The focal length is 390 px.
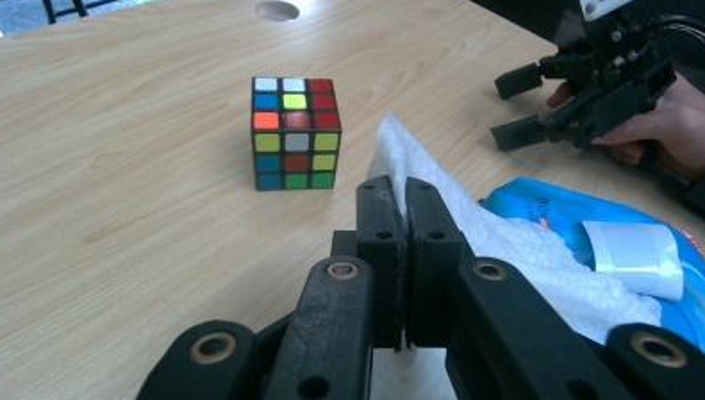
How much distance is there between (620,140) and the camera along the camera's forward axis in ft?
0.997

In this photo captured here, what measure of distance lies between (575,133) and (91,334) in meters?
0.332

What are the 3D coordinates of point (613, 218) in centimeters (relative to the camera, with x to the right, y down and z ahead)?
(13.4, 1.0, 19.7)

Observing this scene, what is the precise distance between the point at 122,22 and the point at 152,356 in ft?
1.116

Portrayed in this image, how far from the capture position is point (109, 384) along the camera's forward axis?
0.624ft

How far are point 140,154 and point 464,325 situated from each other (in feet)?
0.915

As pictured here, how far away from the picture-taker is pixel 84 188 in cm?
25.8

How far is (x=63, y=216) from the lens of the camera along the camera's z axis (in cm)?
24.3

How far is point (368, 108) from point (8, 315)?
0.283 m

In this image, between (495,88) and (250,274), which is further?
(495,88)

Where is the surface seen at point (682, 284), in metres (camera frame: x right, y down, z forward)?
(0.147, 0.038, 0.169)

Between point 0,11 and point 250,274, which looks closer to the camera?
point 250,274

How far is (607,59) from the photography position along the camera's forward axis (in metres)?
0.289

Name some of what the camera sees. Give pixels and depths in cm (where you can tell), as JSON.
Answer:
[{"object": "wipe", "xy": [516, 250]}, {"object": "pack", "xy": [534, 200], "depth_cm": 21.3}]

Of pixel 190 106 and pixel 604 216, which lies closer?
pixel 604 216

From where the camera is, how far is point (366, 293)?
0.066 metres

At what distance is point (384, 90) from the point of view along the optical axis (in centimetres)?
37.2

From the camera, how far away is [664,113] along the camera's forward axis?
11.15 inches
